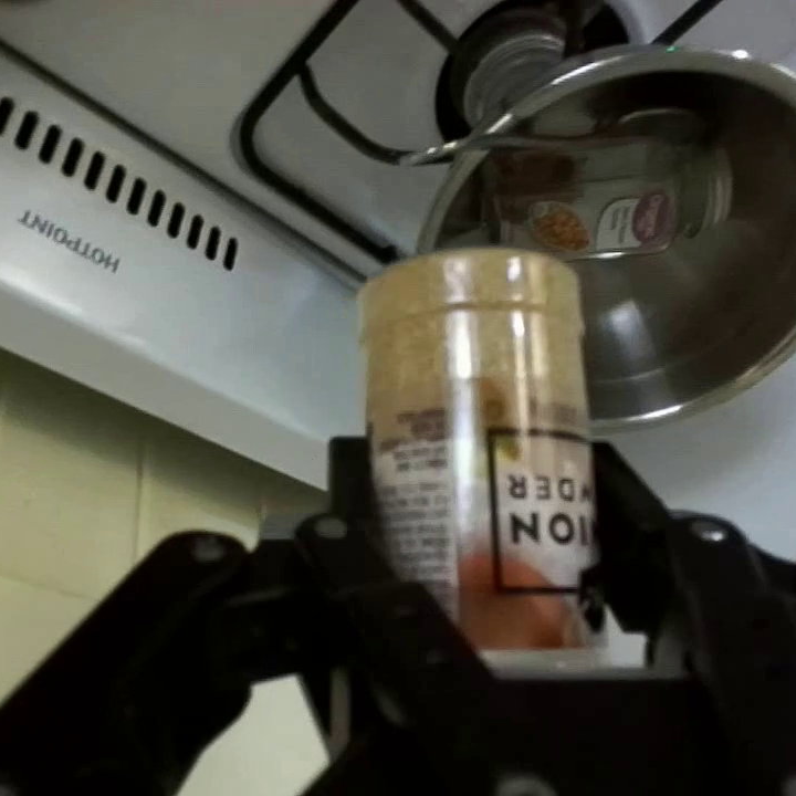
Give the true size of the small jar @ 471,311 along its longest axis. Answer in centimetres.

7.1 cm

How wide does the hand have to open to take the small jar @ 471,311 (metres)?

0.039 m

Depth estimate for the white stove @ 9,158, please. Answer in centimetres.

34.0 cm

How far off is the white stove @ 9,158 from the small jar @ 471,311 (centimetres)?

26.3 cm

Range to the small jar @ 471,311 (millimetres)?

147 mm

